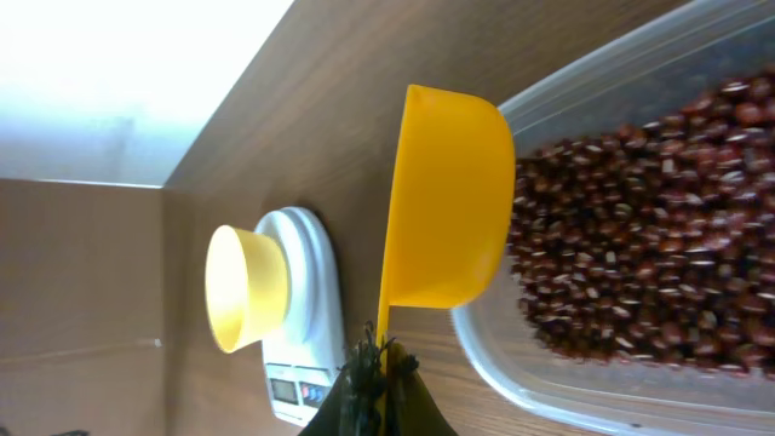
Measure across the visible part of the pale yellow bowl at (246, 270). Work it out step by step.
Real size: about 10.0 cm
Edge pixels: (247, 231), (247, 344)
Apparent size = 344 - 231 = 113 px
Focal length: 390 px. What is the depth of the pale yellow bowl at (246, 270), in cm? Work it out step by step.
Depth = focal length * real size / apparent size = 390 * 10.0 / 113 = 34.5 cm
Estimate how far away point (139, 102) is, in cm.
65.9
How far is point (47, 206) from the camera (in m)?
0.928
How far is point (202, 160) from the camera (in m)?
0.778
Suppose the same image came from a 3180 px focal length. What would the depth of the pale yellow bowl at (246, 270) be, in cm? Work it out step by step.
Depth = focal length * real size / apparent size = 3180 * 10.0 / 113 = 281.4 cm
